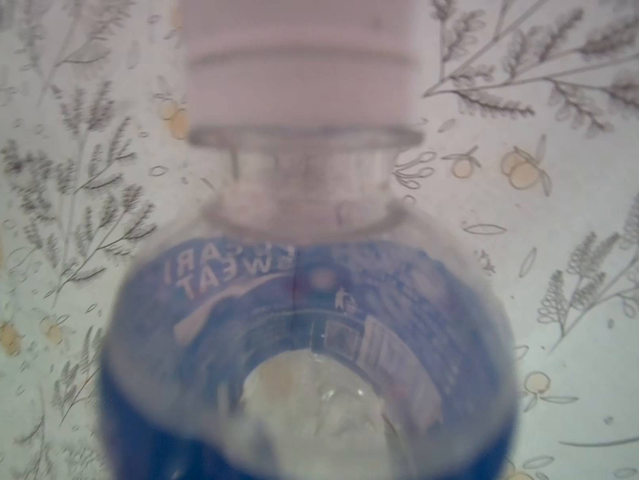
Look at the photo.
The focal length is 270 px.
Input: Of pixel (625, 415) and pixel (74, 363), which sits deeper in the scene? Answer in a sentence.
Output: Pixel (74, 363) is further away.
Input: Of pixel (574, 220) and pixel (138, 127), which sits deeper in the scene? Answer in a sentence.
Output: Pixel (138, 127) is further away.
Input: How far into the scene is pixel (204, 45), counting from the camera? Answer in a sentence.
Output: I'd estimate 11.6 cm.
Input: How far from the camera would you say pixel (603, 428) is? Tell me briefly.
Output: Depth: 10.4 cm.
Input: How far is pixel (481, 41) from me, looking through this camera? Tell me briefly.
Output: 9.7 cm or so.
